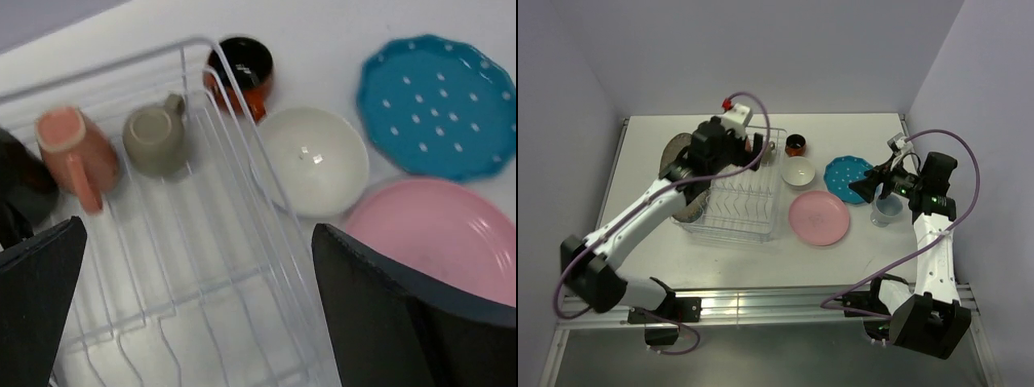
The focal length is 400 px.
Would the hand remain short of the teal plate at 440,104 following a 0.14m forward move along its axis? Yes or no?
Yes

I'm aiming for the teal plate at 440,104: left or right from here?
Right

